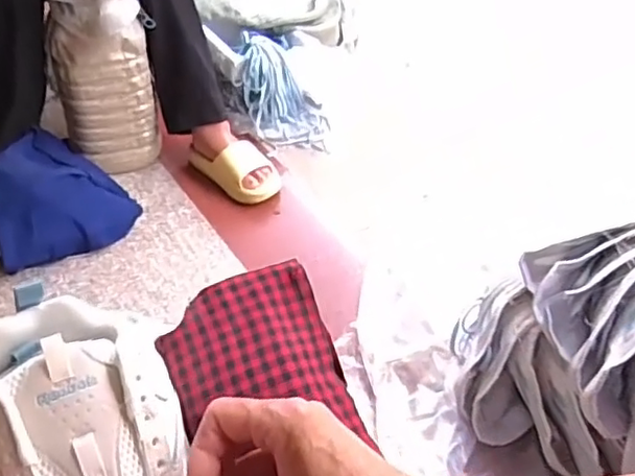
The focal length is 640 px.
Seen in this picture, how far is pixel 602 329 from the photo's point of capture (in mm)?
701

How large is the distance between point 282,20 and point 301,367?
49.37 inches

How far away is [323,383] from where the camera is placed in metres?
0.40

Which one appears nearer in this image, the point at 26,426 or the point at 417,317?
the point at 26,426

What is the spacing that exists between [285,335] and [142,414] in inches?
4.05

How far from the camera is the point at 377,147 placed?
56.40 inches

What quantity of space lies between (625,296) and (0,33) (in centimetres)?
103.9

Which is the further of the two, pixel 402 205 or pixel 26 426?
pixel 402 205

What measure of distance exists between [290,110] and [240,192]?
291mm

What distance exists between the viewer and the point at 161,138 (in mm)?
1327

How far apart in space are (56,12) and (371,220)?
2.213 ft

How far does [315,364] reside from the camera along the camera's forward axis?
403mm

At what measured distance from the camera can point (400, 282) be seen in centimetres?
104.2

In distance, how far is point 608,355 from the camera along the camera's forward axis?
2.230 ft

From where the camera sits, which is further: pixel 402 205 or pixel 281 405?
pixel 402 205

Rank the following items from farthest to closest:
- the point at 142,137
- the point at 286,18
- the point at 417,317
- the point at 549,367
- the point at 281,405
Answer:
the point at 286,18 → the point at 142,137 → the point at 417,317 → the point at 549,367 → the point at 281,405

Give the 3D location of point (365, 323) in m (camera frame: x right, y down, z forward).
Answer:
(0.074, 0.132, 0.988)

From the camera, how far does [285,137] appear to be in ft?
4.62

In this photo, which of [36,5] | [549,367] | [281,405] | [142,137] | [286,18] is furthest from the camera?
[286,18]

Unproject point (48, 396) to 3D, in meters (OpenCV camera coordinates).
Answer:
(-0.142, 0.084, 0.333)

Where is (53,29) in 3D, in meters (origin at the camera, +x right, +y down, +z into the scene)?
(-0.463, -0.365, 1.107)

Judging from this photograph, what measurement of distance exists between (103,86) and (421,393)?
77.8 cm

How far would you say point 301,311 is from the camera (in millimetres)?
425
